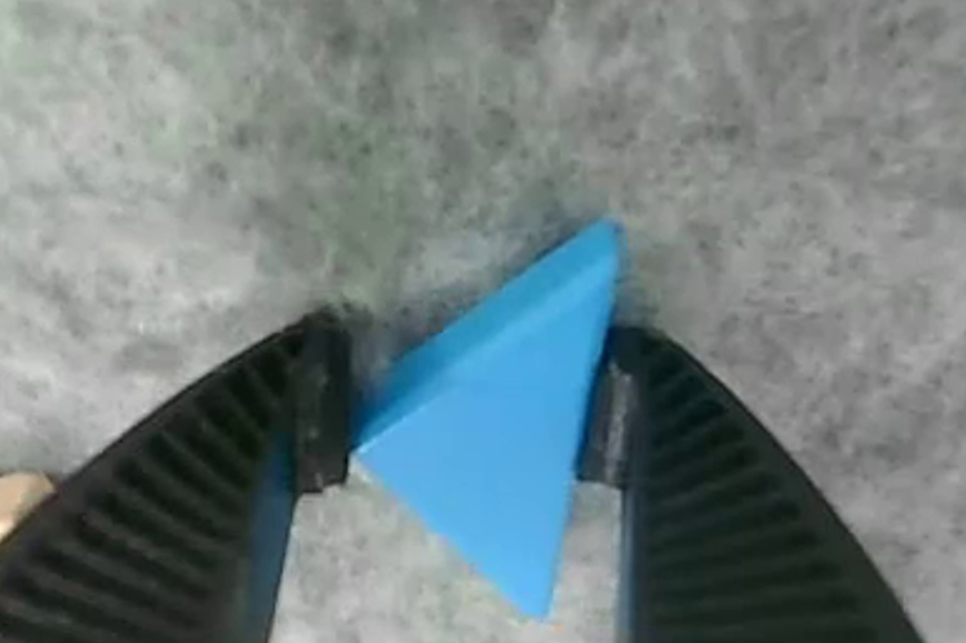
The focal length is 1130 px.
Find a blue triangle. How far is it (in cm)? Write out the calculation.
Position in the image: (486, 424)
Edge pixels: (383, 378), (588, 423)
Apparent size = sqrt((588 - 383)^2 + (423 - 378)^2) = 210 px
Actual size: about 2.0 cm
Depth = focal length * actual size / apparent size = 1130 * 2.0 / 210 = 10.8 cm
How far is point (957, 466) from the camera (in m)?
0.116
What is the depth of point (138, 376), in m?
0.113
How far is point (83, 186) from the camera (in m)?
0.105
